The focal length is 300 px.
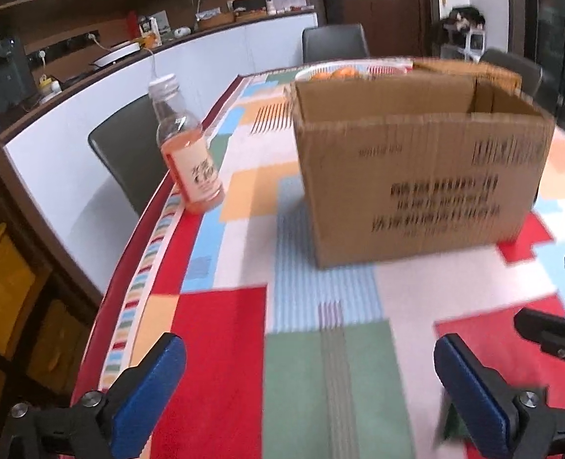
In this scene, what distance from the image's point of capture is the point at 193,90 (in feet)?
6.106

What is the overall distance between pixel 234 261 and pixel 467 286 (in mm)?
248

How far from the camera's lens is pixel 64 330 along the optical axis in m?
0.852

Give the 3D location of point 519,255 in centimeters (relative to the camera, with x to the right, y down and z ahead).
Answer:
(25.7, 2.4, 25.5)

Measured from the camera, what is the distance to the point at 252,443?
0.186 metres

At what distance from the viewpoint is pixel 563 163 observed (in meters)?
0.361

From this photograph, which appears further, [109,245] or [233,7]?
[233,7]

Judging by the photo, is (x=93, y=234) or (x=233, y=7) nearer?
(x=93, y=234)

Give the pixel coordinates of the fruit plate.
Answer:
(338, 72)

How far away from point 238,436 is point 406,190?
237mm

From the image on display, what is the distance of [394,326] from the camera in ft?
0.777

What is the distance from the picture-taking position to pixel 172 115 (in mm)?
345

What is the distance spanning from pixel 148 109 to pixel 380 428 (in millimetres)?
1012

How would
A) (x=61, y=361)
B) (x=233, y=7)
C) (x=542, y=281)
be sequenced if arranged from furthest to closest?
(x=233, y=7)
(x=61, y=361)
(x=542, y=281)

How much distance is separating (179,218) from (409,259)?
0.315 m

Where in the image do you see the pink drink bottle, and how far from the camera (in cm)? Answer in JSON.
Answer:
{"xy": [188, 151], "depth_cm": 36.6}

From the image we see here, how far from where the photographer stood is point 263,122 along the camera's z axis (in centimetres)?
65.0

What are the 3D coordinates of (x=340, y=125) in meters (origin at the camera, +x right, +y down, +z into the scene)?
(0.039, -0.072, 0.197)

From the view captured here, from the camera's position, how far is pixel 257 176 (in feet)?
1.526
